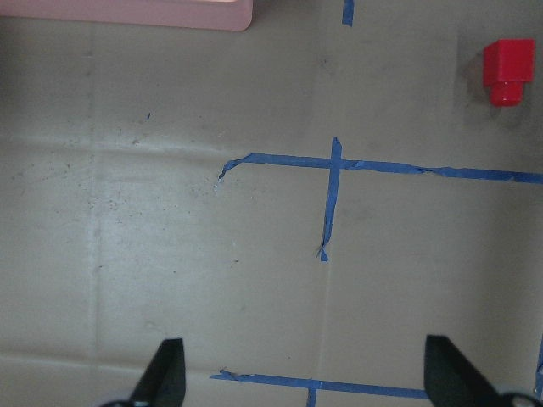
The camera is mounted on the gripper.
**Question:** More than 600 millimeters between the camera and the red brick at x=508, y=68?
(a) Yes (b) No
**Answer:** (b) No

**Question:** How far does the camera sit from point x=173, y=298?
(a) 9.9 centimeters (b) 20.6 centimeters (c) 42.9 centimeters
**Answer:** (c) 42.9 centimeters

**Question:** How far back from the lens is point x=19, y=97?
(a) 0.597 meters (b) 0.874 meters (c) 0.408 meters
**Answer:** (c) 0.408 meters

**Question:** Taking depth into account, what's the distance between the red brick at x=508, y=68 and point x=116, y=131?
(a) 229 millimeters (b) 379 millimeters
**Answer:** (b) 379 millimeters

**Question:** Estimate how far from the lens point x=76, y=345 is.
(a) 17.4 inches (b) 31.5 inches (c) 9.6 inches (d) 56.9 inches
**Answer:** (a) 17.4 inches

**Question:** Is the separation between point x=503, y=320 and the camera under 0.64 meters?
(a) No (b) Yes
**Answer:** (b) Yes

